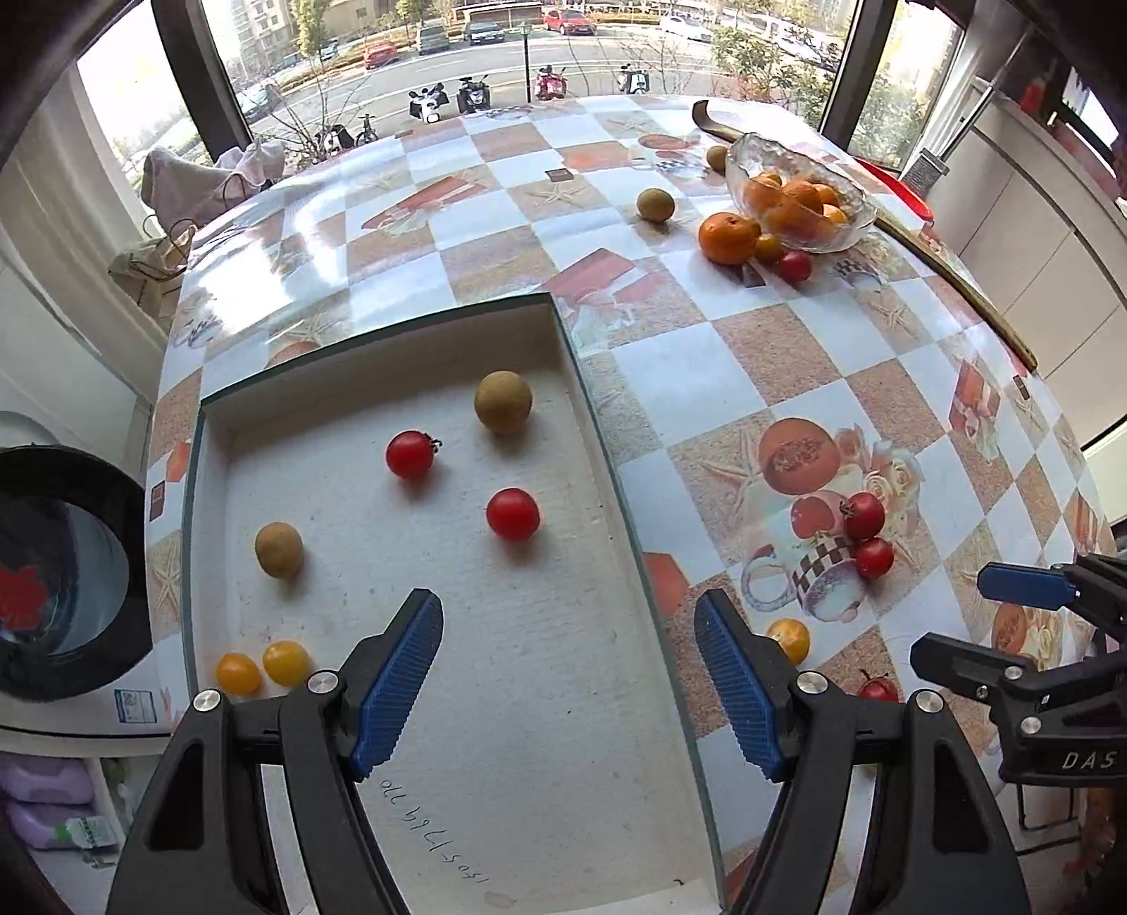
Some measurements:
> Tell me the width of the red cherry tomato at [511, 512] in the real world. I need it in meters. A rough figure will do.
The red cherry tomato at [511, 512]: about 0.02 meters.
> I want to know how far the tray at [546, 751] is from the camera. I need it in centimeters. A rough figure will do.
Maybe 15 centimeters.
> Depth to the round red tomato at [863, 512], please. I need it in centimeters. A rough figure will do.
It's 17 centimeters away.
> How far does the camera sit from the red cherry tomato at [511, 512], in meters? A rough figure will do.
The depth is 0.17 meters.
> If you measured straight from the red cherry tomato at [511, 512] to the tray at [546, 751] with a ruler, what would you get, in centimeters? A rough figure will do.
It comes to 10 centimeters.
